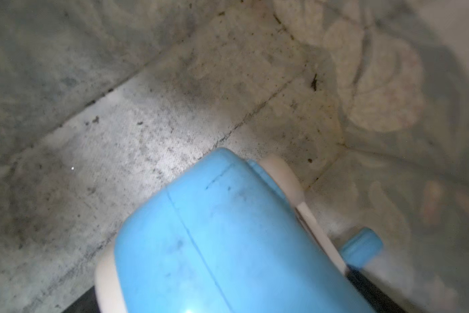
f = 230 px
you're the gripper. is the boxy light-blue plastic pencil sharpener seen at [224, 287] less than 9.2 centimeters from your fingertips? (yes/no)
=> yes
